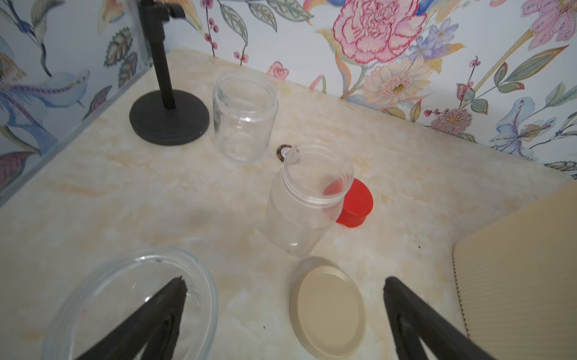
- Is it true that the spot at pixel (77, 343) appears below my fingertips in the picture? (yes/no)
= Yes.
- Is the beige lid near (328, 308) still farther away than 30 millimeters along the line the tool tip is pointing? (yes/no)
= Yes.
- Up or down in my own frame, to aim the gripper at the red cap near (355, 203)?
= down
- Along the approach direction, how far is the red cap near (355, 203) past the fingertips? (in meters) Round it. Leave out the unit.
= 0.18
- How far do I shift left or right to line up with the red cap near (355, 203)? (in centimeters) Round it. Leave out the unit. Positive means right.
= 10
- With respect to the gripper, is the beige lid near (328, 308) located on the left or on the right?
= right
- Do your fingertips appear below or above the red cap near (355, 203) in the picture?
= Below.
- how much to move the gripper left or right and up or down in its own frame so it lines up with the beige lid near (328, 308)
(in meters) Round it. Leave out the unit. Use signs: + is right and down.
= [0.04, 0.12]
